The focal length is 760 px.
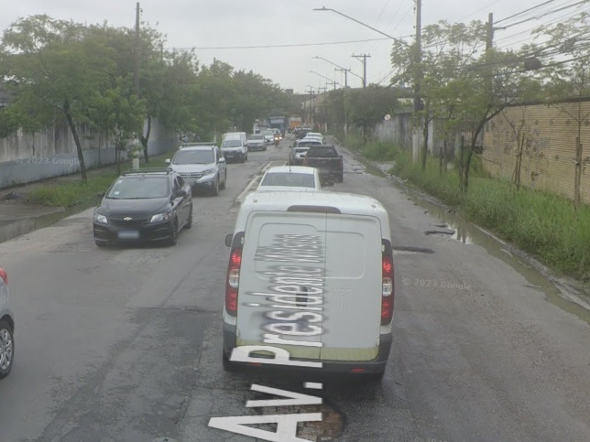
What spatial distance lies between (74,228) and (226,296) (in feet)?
42.5

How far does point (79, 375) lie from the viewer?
742 cm

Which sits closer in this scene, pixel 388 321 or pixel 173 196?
pixel 388 321

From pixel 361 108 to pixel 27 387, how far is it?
176 feet

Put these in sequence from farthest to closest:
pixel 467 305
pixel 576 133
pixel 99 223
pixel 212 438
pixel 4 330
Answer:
pixel 576 133
pixel 99 223
pixel 467 305
pixel 4 330
pixel 212 438

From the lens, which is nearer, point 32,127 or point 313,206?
point 313,206

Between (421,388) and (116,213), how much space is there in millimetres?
9469

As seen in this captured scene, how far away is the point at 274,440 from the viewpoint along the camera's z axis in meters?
5.97

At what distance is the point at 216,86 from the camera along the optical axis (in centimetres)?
4898

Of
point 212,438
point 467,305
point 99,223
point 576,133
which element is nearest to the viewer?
point 212,438

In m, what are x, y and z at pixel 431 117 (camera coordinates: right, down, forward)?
(5.07, -3.86, 28.33)

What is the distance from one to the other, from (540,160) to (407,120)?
2484 centimetres

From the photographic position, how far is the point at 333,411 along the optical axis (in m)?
6.64

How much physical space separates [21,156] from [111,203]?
14232 mm

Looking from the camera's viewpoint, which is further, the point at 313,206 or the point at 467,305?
the point at 467,305

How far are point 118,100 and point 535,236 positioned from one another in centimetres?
1974

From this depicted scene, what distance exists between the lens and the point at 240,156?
4704cm

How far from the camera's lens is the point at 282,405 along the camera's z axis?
6766 mm

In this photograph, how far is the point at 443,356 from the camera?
8.36 metres

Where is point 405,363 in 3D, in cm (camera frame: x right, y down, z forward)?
(117, 152, 807)

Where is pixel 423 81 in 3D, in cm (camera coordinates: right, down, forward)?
(432, -467, 2551)

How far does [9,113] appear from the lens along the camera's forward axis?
24.7 m

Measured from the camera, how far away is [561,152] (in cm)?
2281
